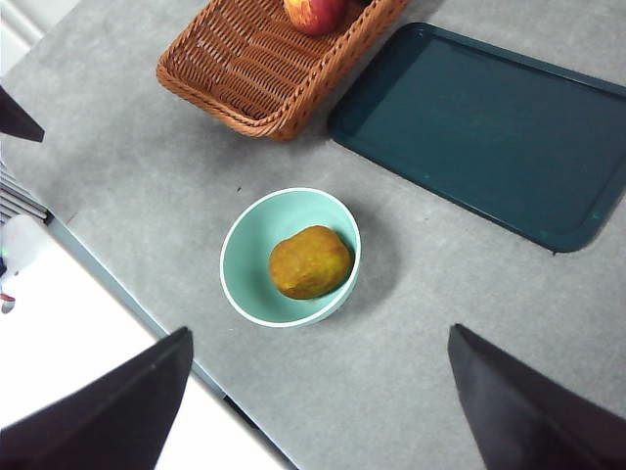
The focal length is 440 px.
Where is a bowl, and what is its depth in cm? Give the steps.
Position in the image: (286, 211)
Edges: (220, 258), (359, 258)
Apparent size = 359 − 220 = 139 px
Physical size ≈ 11.6 cm
Distance = focal length × physical size / apparent size = 440 × 11.6 / 139 = 36.7 cm
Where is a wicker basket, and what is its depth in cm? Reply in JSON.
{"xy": [240, 63], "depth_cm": 53.0}
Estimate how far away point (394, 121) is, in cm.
43.9
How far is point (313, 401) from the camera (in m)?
0.358
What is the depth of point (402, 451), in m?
0.326
